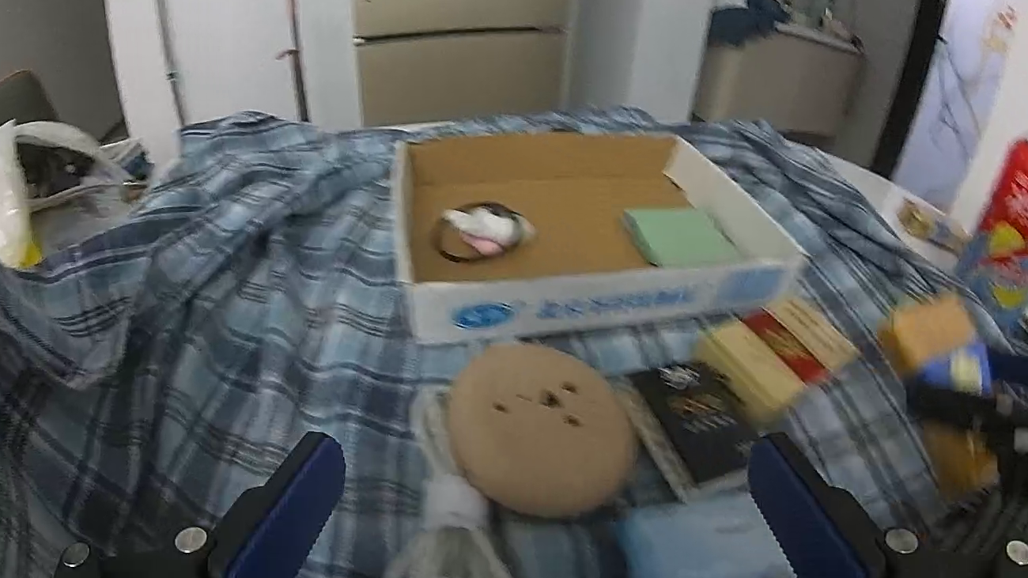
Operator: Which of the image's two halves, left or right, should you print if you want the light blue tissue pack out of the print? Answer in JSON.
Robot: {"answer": "left"}
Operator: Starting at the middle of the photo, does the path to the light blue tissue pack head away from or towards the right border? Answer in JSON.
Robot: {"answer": "towards"}
